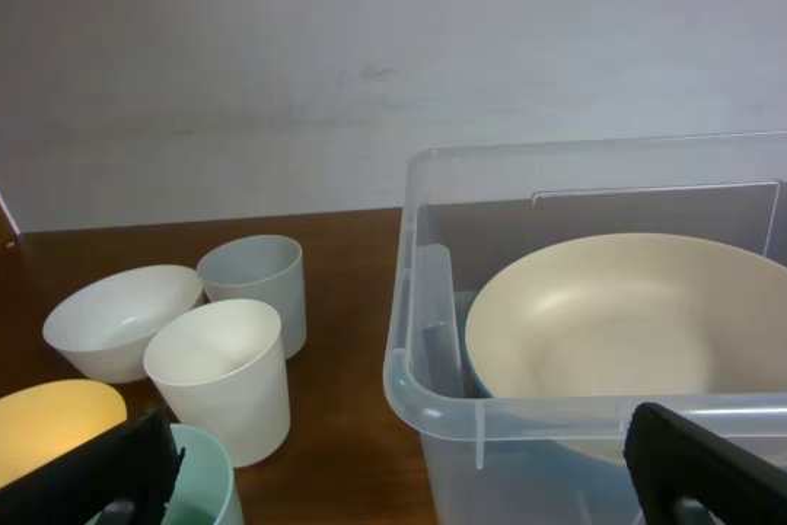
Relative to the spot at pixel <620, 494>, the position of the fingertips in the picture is higher.
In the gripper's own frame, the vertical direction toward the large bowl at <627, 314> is down.
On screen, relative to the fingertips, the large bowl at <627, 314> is higher.
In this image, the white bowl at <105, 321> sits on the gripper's left.
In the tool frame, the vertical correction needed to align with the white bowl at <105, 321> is 153 millimeters down.
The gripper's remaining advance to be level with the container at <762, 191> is 281 millimeters.
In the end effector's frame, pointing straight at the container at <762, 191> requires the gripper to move down.
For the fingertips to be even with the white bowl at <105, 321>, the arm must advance 273 millimeters.
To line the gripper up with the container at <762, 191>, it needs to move 276 millimeters right.
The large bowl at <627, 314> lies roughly 295 millimeters from the fingertips.
